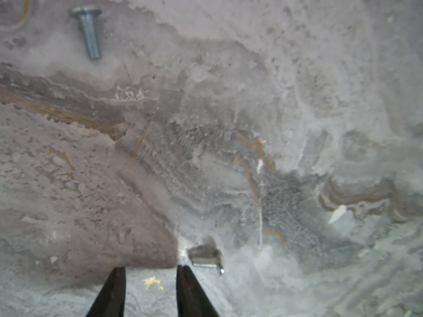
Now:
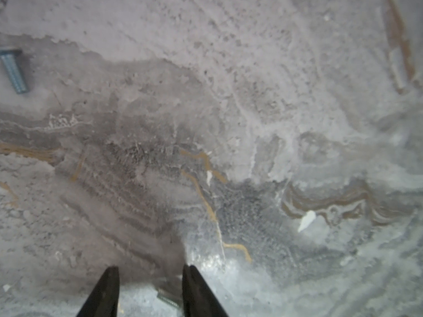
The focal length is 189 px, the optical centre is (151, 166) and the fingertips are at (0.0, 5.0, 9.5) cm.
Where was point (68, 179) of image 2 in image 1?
[127, 155]
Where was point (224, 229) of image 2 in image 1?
[265, 217]
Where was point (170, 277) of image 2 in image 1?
[210, 258]
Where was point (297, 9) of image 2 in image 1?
[366, 7]
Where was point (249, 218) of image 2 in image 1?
[288, 208]
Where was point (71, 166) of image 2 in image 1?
[131, 142]
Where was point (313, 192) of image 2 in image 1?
[348, 188]
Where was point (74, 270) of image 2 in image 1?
[121, 246]
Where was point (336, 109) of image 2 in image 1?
[382, 111]
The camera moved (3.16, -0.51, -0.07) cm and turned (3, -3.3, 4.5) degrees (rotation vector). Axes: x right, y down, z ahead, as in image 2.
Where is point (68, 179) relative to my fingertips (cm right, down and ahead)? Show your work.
Same point in image 1: (127, 155)
Lens distortion: small
Without the rotation = (127, 155) rotated by (-3, 3.3, -4.5) degrees = (138, 166)
Shift in x = 138 − 68 = 70 px
Pixels from centre = 138 − 151 = -13 px
Depth = (focal length × move right − pixels from centre × move ahead) / shift = (189 × 3.16 − (-13) × (-0.07)) / 70 = (597.24 − 0.91) / 70 = 596.33 / 70 = 8.5 cm
Right of the camera = (x − centre x) × depth / focal length = (68 − 151) × 8.5 / 189 = -3.7 cm
Down from the camera = (y − centre y) × depth / focal length = (179 − 166) × 8.5 / 189 = 0.6 cm
From the fingertips = (right, down, depth) − fingertips = (-3.7, 0.6, 8.5) − (0.0, 5.0, 9.5) = (-3.7, -4.4, -1.0) cm
Between the fingers? no
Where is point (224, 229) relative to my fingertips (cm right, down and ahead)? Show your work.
Same point in image 1: (265, 217)
Lens distortion: small
Without the rotation = (265, 217) rotated by (-3, 3.3, -4.5) degrees = (287, 220)
Shift in x = 287 − 224 = 63 px
Pixels from centre = 287 − 151 = 136 px
Depth = (focal length × move right − pixels from centre × move ahead) / shift = (189 × 3.16 − 136 × (-0.07)) / 63 = (597.24 − (-9.52)) / 63 = 606.76 / 63 = 9.6 cm
Right of the camera ≈ 3.8 cm
Down from the camera ≈ 3.0 cm
From the fingertips = (right, down, depth) − fingertips = (3.8, 3.0, 9.6) − (0.0, 5.0, 9.5) = (3.8, -2.0, 0.1) cm
Between the fingers? maybe
